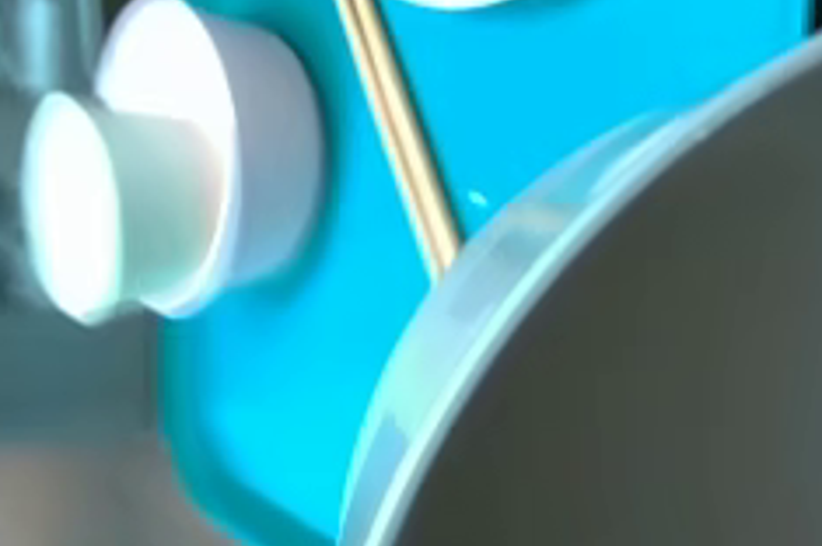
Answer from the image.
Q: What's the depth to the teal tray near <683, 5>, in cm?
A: 29.1 centimetres
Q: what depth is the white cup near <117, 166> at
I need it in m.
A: 0.376 metres
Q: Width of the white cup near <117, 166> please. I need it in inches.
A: 2.6 inches
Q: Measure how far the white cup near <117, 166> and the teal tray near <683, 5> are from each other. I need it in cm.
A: 18.6 centimetres
